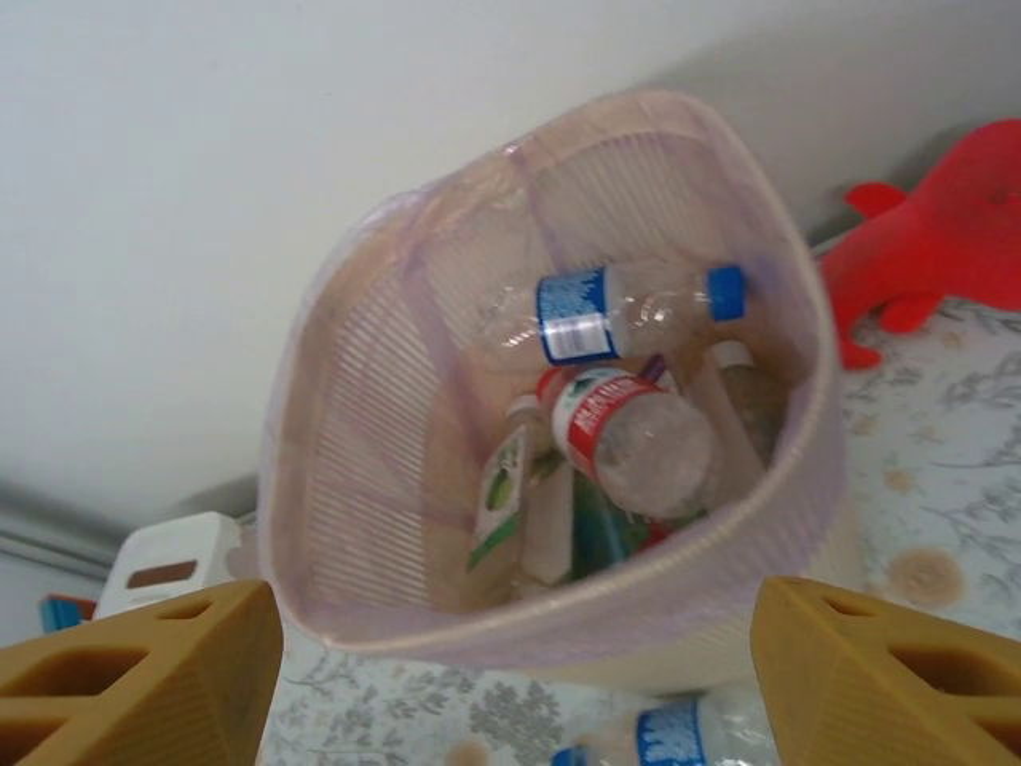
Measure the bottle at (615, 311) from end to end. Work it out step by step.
Physical size ≈ 15.6 cm
Edges: (479, 332), (744, 293)
Apparent size = sqrt((744 - 479)^2 + (332 - 293)^2) = 268 px
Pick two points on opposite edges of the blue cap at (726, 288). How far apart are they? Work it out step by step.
Physical size ≈ 3.0 cm
Edges: (723, 267), (731, 320)
Apparent size = sqrt((731 - 723)^2 + (320 - 267)^2) = 54 px
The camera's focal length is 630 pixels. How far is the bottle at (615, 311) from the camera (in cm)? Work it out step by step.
Distance from the camera = focal length * physical size / apparent size = 630 * 15.6 / 268 = 36.7 cm
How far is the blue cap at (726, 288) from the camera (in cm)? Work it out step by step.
Distance from the camera = focal length * physical size / apparent size = 630 * 3.0 / 54 = 35.0 cm
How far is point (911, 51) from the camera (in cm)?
46.7
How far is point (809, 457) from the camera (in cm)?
18.3
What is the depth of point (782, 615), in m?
0.085
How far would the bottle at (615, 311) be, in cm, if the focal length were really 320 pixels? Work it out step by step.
Distance from the camera = focal length * physical size / apparent size = 320 * 15.6 / 268 = 18.6 cm
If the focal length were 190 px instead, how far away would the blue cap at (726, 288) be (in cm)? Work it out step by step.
Distance from the camera = focal length * physical size / apparent size = 190 * 3.0 / 54 = 10.6 cm
